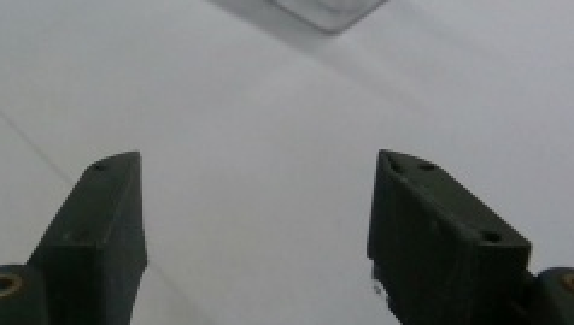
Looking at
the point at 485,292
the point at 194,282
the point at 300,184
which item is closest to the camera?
the point at 485,292

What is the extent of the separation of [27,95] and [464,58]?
0.208m

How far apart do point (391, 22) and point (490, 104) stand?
68 mm

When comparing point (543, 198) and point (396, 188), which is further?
point (543, 198)

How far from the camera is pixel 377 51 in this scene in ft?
0.867

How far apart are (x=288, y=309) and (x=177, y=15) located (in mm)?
171

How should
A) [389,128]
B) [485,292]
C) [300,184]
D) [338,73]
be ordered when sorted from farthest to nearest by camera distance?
[338,73] > [389,128] > [300,184] > [485,292]

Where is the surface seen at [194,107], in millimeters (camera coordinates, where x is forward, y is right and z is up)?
(232, -42, 25)

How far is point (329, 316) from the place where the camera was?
0.177 metres

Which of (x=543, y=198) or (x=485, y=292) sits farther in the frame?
(x=543, y=198)

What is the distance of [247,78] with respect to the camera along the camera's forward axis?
0.809ft

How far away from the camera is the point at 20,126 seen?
0.217 meters

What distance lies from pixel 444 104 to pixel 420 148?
30 mm

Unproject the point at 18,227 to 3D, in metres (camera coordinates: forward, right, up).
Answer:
(0.186, -0.101, -0.025)

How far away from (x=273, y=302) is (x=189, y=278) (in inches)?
1.19

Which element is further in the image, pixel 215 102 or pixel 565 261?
pixel 215 102

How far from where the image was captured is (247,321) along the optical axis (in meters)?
0.172

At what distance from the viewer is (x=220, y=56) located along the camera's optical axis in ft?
0.839

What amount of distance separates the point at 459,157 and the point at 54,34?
8.02 inches

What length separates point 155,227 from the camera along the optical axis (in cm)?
19.1

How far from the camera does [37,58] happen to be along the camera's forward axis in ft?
0.806

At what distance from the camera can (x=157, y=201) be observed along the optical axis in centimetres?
19.9

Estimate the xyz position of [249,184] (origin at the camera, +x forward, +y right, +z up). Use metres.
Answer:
(0.208, -0.015, -0.009)
